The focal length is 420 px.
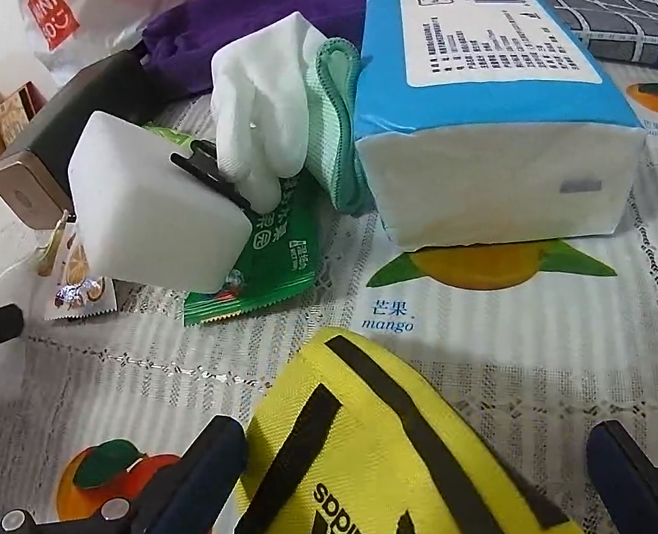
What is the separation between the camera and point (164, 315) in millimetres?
168

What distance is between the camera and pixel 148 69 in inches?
10.83

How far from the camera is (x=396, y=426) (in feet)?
0.254

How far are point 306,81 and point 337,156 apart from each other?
44 mm

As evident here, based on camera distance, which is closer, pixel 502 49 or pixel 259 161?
pixel 502 49

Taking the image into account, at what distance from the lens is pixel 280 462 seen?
96mm

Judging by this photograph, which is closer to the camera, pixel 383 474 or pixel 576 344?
pixel 383 474

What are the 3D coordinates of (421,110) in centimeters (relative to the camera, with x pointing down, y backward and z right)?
(-4.5, -11.1, 2.4)

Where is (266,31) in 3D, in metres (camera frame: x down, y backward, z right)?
(-0.113, -0.178, -0.035)

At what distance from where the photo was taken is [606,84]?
10.3cm

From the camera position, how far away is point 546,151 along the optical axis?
10.6 centimetres

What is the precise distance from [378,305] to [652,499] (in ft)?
0.338

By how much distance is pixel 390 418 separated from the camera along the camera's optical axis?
0.080m

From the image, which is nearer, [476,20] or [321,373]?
[321,373]

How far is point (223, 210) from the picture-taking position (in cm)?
13.5

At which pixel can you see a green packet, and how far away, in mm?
(266,264), 159 mm

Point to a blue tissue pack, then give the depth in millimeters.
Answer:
(490, 108), 105 millimeters

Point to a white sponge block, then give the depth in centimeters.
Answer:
[157, 210], 11.9 centimeters

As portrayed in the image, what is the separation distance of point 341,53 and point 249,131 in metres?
0.045
